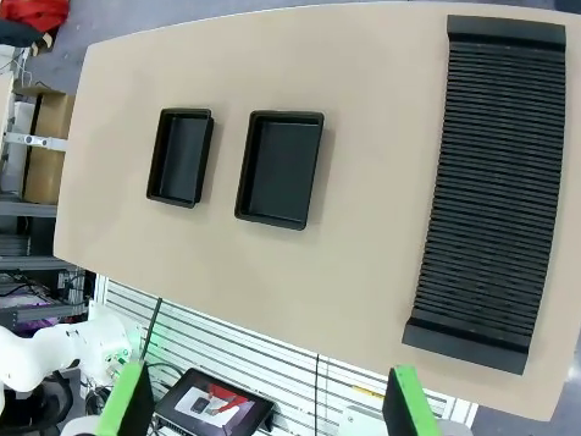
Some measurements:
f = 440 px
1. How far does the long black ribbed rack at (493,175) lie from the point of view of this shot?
Around 55.8 centimeters.
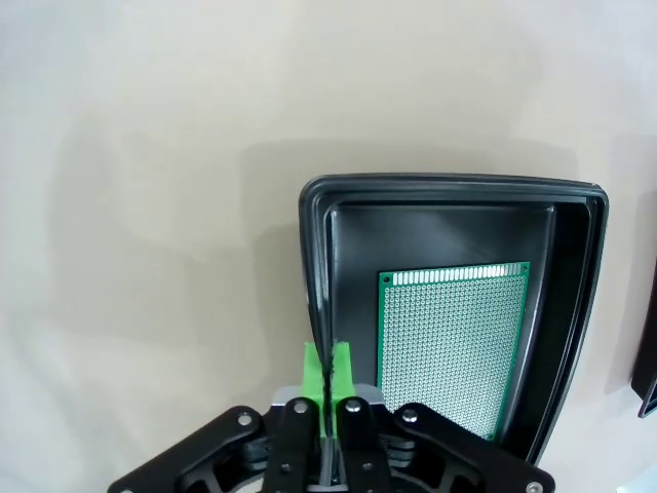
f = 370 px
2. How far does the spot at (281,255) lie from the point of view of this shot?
Around 15.9 centimeters.
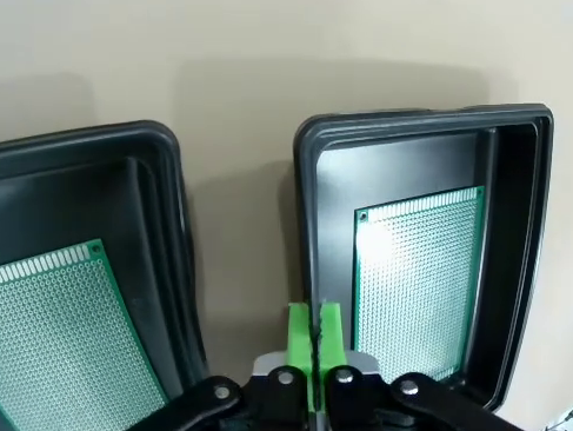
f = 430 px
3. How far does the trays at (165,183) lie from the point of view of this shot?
Around 11.6 centimeters.
